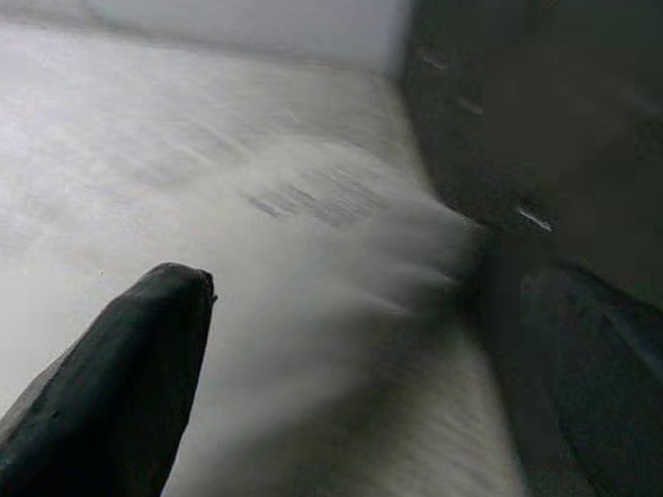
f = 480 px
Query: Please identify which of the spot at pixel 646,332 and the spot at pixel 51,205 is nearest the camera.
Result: The spot at pixel 646,332
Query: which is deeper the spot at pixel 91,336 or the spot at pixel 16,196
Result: The spot at pixel 16,196
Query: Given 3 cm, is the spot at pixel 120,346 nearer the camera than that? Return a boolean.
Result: False
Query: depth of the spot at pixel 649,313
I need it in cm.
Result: 7.5 cm
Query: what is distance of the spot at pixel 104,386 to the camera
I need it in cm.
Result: 6.1 cm
